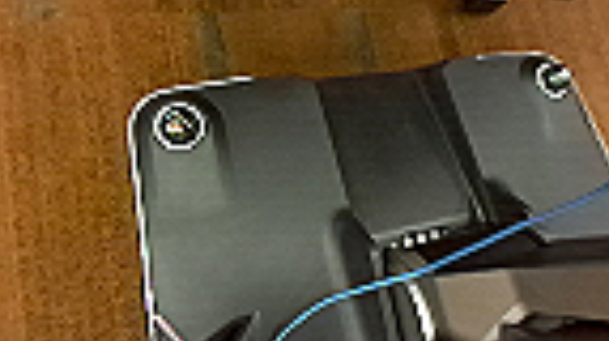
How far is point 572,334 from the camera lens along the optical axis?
23.8cm

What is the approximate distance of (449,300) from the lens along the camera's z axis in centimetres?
32.8

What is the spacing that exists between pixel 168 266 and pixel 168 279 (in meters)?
0.013

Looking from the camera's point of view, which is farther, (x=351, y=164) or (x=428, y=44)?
(x=428, y=44)

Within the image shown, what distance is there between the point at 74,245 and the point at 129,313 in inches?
5.70

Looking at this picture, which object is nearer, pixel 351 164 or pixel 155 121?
pixel 155 121

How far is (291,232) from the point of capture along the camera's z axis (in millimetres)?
428

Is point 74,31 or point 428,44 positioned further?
point 428,44

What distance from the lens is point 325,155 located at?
1.515 ft

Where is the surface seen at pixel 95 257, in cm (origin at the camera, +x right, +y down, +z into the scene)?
(-34.5, 14.5, 65.1)

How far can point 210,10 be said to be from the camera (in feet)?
2.549

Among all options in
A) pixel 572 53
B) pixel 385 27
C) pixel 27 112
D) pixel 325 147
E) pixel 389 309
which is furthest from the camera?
pixel 572 53

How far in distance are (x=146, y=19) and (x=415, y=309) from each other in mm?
697

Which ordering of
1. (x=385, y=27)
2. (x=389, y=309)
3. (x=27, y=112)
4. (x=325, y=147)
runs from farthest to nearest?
(x=385, y=27)
(x=27, y=112)
(x=325, y=147)
(x=389, y=309)

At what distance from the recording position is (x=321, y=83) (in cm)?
54.1

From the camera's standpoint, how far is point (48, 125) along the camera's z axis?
67.3 centimetres

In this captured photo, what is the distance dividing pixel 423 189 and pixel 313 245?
174mm

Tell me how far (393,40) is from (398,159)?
465mm

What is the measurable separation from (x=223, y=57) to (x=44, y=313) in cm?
53.3

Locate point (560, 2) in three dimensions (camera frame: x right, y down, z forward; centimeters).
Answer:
(68.8, -45.4, 101.6)

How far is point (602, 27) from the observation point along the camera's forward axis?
103.8cm

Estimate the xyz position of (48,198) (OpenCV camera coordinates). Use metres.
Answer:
(-0.423, 0.046, 0.653)

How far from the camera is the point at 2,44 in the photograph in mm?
681
